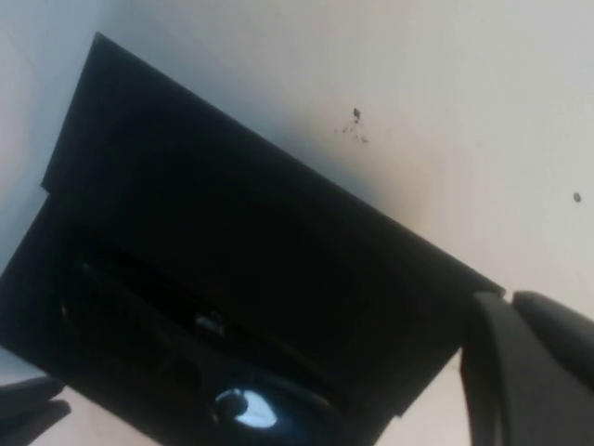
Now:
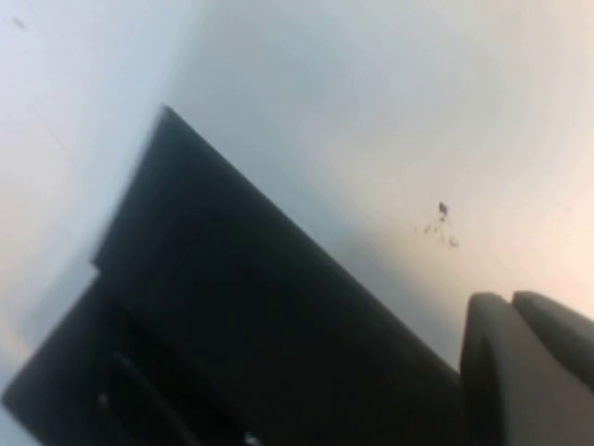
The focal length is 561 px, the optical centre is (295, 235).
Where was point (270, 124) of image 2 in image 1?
[216, 43]
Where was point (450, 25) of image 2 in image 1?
out of view
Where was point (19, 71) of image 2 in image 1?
out of view
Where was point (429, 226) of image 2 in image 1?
[346, 127]
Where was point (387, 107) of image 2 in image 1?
[312, 31]
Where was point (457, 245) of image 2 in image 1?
[367, 142]
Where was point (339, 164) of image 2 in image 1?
[274, 78]
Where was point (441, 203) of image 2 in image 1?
[355, 109]
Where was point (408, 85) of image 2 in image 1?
[328, 13]
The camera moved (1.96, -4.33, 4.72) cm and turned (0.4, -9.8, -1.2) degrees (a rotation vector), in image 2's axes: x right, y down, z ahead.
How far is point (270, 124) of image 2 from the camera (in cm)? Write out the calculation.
Match in image 1: (216, 43)
Lens distortion: small
Corrected for the turn = (216, 43) rotated by (-0.4, 9.8, 1.2) degrees = (316, 48)
Shift in y = 48 - 124 = -76 px
Pixels from centre = 48 - 235 = -187 px
Depth = (focal length * move down - pixels from centre * move ahead) / shift = (561 * (-4.33) - (-187) * 4.72) / (-76) = (-2429.13 - (-882.64)) / (-76) = -1546.49 / (-76) = 20.3 cm
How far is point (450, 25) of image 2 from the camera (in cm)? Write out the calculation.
Match in image 1: out of view, so can't triangulate
Depth by eye: about 19.4 cm
